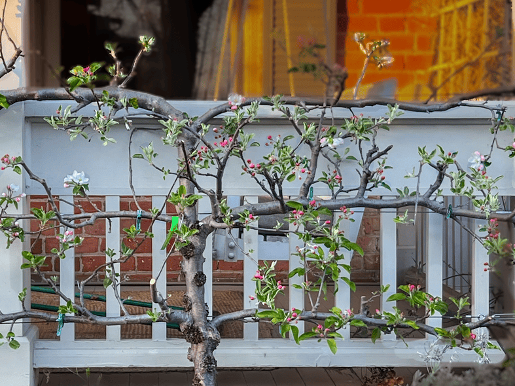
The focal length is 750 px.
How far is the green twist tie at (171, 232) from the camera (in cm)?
226.6
